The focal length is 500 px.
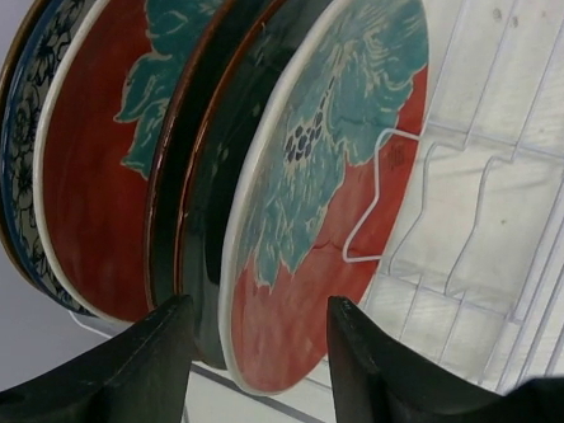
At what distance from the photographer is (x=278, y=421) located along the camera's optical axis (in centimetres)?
41.5

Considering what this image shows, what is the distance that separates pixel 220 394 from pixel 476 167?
28.5 centimetres

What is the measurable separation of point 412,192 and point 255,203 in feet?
0.653

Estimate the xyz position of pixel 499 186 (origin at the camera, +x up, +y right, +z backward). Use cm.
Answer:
(1.7, 14.9, -34.2)

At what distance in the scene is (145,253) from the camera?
189mm

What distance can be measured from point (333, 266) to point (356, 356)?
0.209m

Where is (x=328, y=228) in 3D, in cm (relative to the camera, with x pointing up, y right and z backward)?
(-1.0, 2.7, -28.7)

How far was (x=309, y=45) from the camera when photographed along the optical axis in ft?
0.579

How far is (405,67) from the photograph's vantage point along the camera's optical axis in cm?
28.7

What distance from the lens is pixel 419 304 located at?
36.6 centimetres

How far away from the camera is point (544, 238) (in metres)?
0.334

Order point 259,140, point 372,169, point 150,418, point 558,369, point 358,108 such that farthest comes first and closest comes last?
1. point 558,369
2. point 372,169
3. point 358,108
4. point 259,140
5. point 150,418

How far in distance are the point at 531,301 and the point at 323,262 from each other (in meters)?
0.160

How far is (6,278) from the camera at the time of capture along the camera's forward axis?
1.175 feet

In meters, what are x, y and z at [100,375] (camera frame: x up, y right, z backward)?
(-0.028, -0.031, -0.083)

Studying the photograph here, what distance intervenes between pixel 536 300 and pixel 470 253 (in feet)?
0.178

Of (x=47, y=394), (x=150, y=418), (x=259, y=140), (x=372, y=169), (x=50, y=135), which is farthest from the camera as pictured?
(x=372, y=169)

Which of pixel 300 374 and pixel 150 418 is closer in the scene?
pixel 150 418

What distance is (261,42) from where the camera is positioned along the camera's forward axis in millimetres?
190

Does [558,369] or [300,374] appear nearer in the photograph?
[300,374]

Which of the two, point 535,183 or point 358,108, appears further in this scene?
point 535,183

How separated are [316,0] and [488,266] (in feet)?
0.744

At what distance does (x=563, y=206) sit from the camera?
0.329 meters
